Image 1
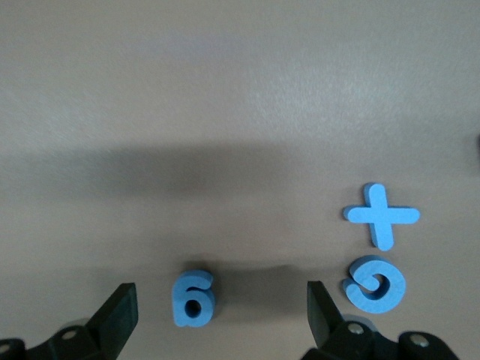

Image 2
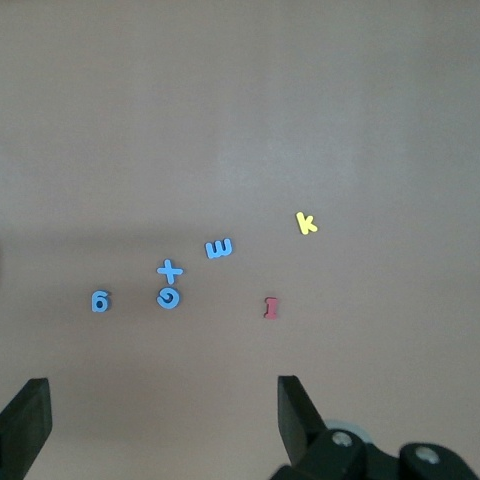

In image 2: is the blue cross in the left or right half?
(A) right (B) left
B
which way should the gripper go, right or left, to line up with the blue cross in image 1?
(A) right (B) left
A
